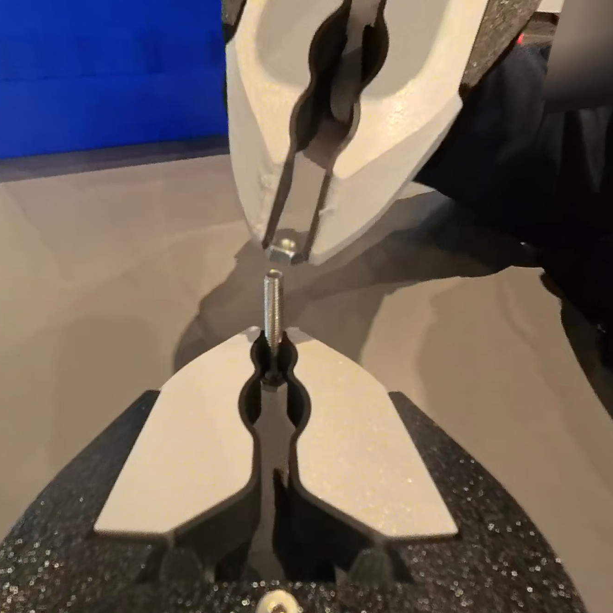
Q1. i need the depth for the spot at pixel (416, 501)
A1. It's 0.067 m away.

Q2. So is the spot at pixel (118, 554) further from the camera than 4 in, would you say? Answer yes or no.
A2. No

